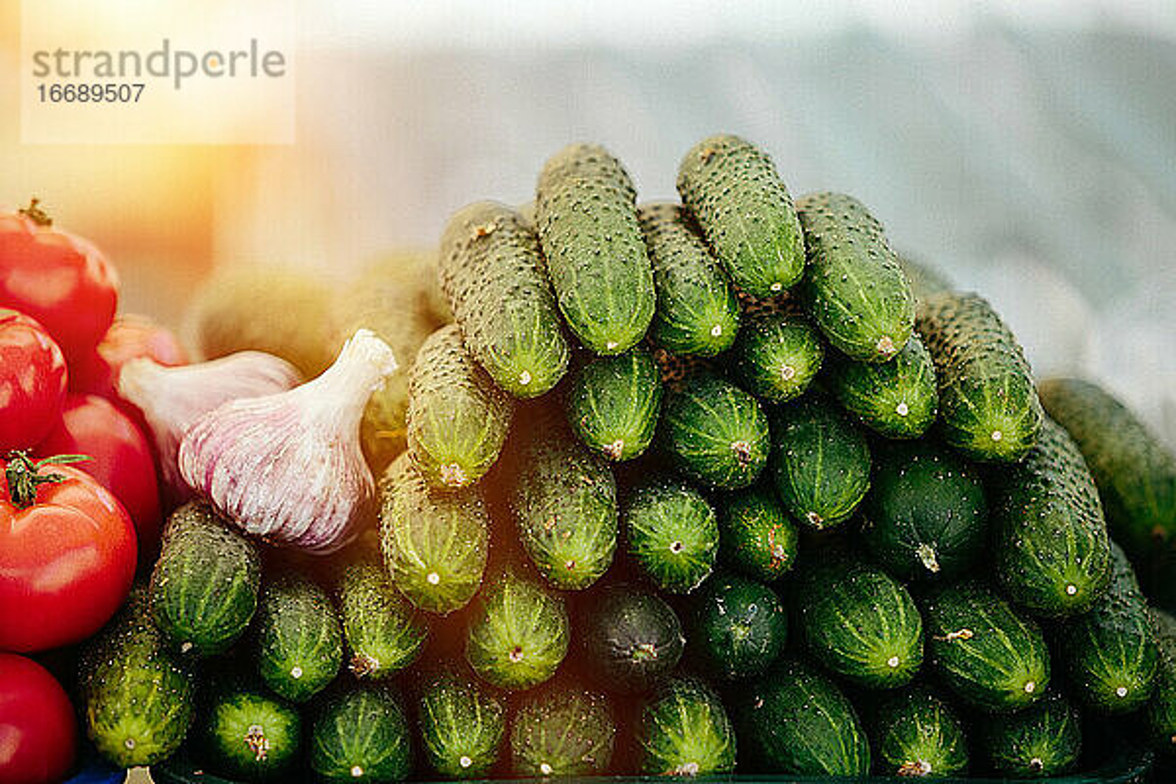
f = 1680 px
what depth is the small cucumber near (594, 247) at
54.8 cm from the camera.
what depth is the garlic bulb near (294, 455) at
55.1 cm from the camera.
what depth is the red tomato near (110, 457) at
57.8 cm from the camera.
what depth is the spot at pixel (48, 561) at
52.4 cm from the camera.
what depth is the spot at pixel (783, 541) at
55.6 cm from the camera.
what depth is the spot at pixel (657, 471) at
56.3 cm from the camera.
